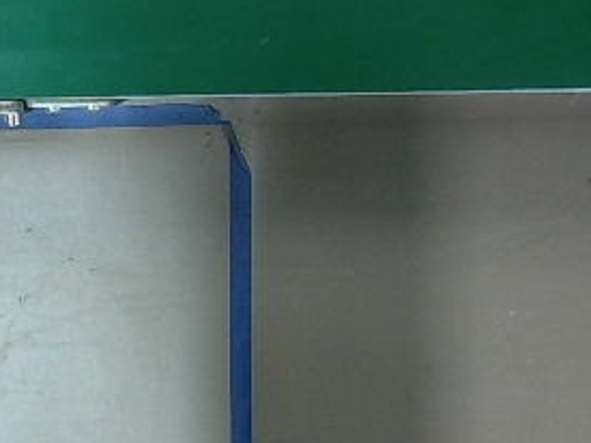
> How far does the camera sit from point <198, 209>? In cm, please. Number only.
45.3
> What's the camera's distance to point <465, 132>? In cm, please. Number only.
46.2
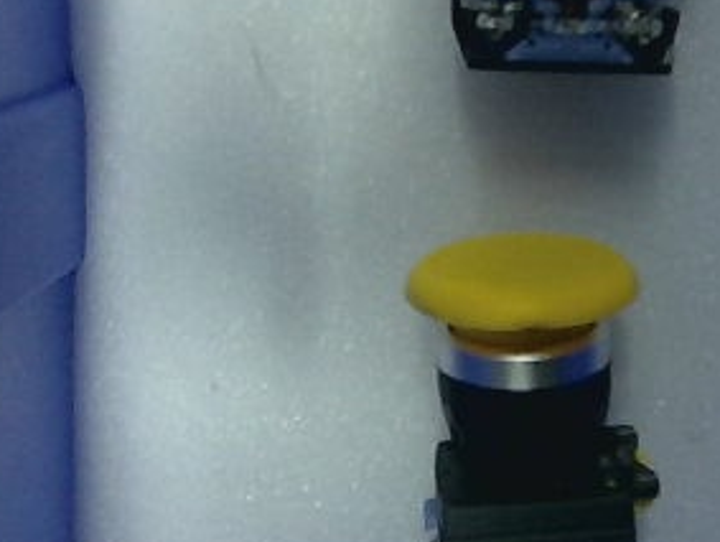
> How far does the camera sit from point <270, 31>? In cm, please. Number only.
20.6
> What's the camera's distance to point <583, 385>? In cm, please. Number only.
19.2
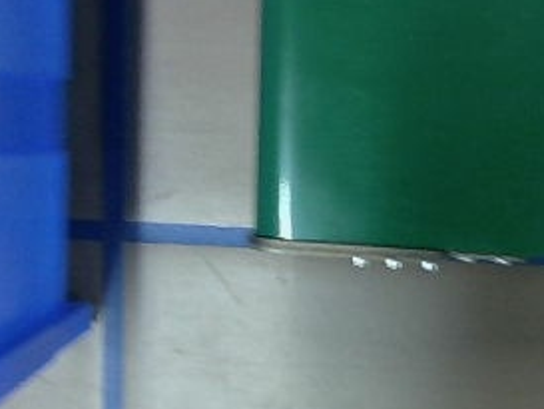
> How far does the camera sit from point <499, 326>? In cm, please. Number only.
44.7
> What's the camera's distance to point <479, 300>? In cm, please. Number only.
44.7
